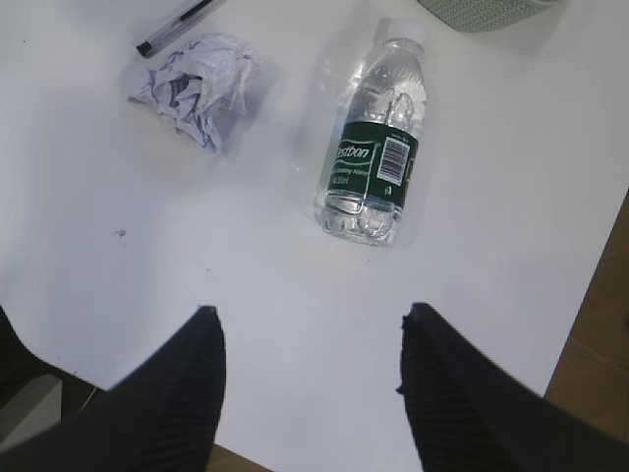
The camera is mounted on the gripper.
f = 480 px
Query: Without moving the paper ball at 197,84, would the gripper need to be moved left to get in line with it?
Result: yes
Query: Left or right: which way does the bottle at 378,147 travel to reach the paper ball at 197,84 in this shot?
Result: left
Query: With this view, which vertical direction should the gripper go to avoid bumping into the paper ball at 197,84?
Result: down
